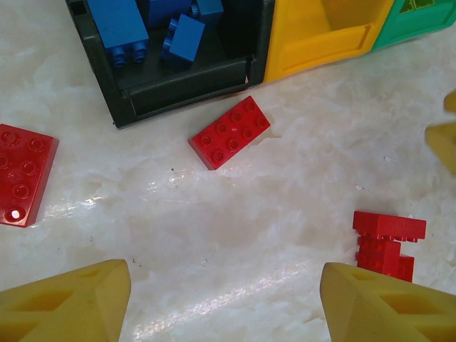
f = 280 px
forward gripper travel left to the red lego seen at column 226, row 135 - 0.150 m
the orange-yellow bin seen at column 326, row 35 lateral side vs the fingertips - right
remaining stroke from the gripper tips to the orange-yellow bin - 0.188 m
the red lego seen at column 226, row 135 lateral offset from jaws - right: 0.001 m
